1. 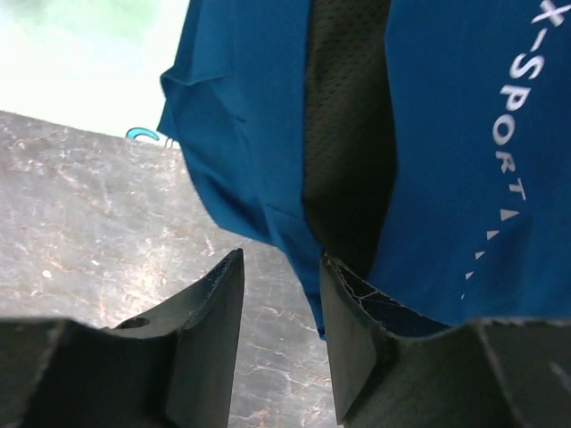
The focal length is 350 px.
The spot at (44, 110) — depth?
0.219 m.
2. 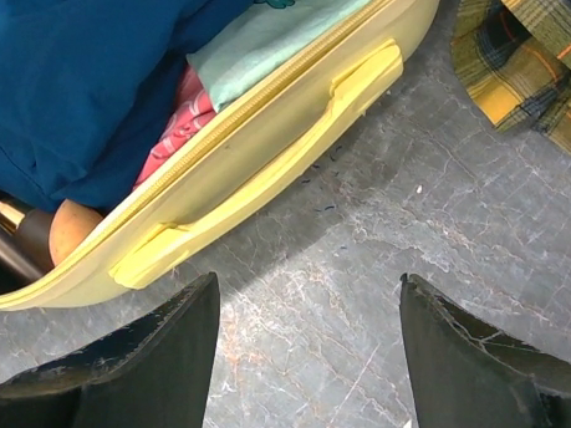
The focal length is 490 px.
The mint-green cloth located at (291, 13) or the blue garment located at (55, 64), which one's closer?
The blue garment.
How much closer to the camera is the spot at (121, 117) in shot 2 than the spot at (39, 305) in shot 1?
0.050 m.
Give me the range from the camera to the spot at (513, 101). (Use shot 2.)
0.310 m.
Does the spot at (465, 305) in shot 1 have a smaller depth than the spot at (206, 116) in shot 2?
Yes.
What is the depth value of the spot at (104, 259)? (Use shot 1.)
0.273 m.
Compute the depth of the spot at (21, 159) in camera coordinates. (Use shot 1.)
0.248 m.
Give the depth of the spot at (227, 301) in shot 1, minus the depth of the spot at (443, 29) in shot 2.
-0.261 m.
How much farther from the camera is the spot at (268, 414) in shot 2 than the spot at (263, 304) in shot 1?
0.073 m.
